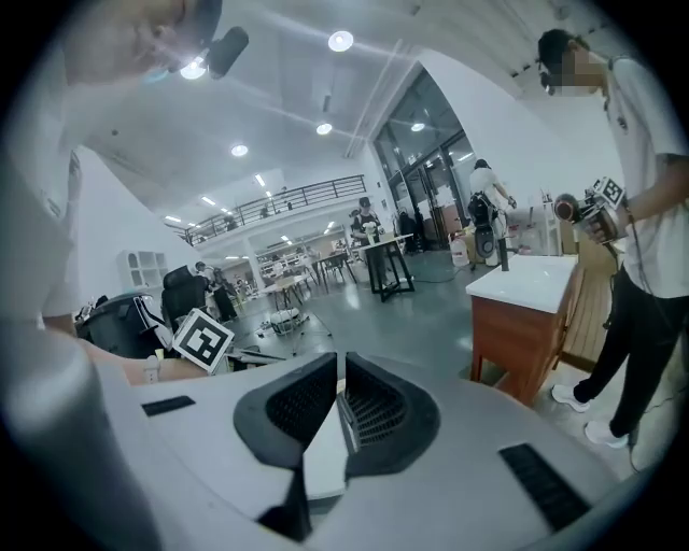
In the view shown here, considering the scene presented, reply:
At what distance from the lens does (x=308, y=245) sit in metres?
5.876

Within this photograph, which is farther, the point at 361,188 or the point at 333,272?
the point at 361,188

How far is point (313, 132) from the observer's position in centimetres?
488.3

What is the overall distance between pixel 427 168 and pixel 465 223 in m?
1.920

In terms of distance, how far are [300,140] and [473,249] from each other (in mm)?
6593

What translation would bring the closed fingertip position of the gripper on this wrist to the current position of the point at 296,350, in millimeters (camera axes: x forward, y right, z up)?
(1506, -467, -760)

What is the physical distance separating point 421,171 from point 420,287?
3899 millimetres

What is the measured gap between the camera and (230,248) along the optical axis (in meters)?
5.541

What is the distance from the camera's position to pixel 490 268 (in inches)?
77.91

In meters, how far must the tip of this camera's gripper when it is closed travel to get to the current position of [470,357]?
1.206

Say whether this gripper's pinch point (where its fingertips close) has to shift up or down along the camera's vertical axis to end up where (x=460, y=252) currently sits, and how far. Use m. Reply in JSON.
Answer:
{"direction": "up", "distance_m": 0.449}

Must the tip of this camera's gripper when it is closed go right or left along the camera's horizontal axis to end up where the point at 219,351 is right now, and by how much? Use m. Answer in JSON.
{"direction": "left", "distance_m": 0.163}

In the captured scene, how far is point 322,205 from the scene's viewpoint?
6.209m

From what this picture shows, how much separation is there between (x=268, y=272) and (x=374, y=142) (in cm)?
677.2

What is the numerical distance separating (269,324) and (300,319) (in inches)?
28.08

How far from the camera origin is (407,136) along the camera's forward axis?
4.031 meters

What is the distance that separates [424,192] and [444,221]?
109.3 cm

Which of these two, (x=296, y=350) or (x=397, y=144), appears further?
(x=397, y=144)

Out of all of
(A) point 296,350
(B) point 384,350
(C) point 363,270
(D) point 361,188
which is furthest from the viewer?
(D) point 361,188

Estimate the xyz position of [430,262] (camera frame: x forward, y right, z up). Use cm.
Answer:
(352.3, 208.0, 28.4)

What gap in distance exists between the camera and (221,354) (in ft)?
0.598

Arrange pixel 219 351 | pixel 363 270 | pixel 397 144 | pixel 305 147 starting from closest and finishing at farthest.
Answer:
pixel 219 351 < pixel 363 270 < pixel 397 144 < pixel 305 147

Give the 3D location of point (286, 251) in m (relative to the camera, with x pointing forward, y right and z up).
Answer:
(5.792, -1.992, 0.843)

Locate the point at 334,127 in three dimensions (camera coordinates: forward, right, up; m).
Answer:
(4.843, -0.252, 5.463)

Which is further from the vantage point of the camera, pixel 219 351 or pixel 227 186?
pixel 227 186

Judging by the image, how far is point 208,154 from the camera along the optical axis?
3.929 metres

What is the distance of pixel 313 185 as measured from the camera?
6291 mm
